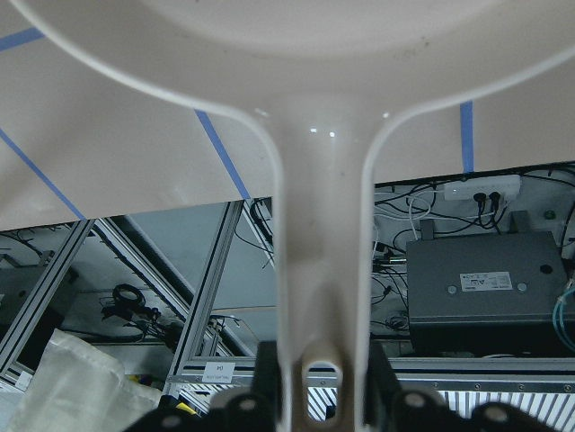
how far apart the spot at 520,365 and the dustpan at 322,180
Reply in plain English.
Close to 87.6 centimetres.
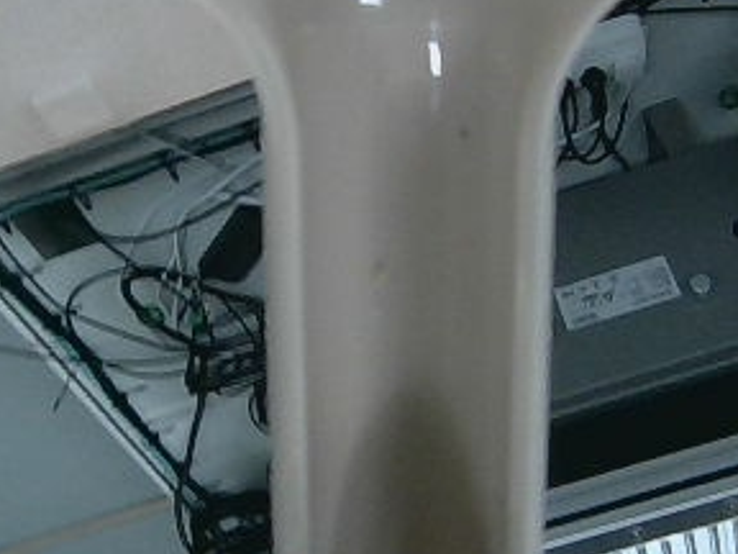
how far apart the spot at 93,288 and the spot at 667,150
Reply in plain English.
Close to 78.9 centimetres.
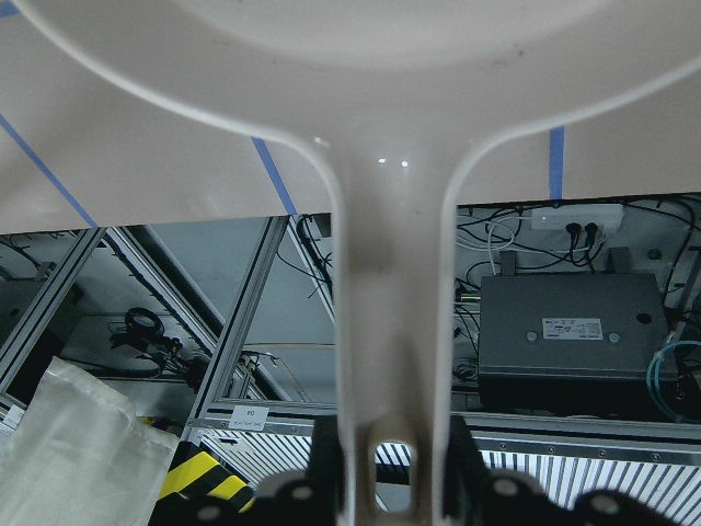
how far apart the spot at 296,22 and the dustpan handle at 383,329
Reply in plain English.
Close to 10.4 centimetres.
